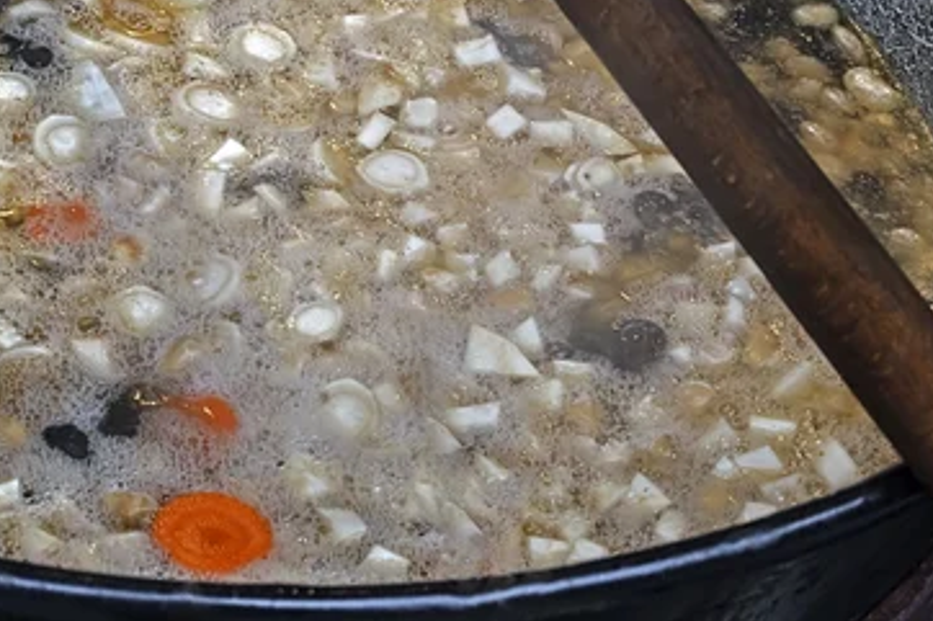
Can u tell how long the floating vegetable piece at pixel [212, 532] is Estimated 3.9cm.
